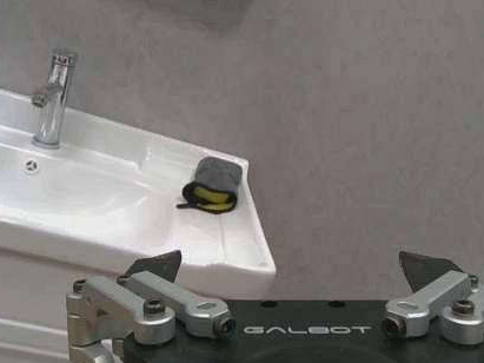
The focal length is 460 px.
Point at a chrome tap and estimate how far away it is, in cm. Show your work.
Pixel: (51, 97)
Opposite edges: (40, 147), (60, 48)
Apparent size = √((60 - 40)² + (147 - 48)²) = 101 px
True size ≈ 19.2 cm
Distance = focal length · true size / apparent size = 460 · 19.2 / 101 = 87.4 cm
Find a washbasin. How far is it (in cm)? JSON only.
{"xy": [92, 203], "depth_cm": 83.0}
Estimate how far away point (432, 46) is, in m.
0.99
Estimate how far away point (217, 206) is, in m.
0.80
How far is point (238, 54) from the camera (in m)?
0.96
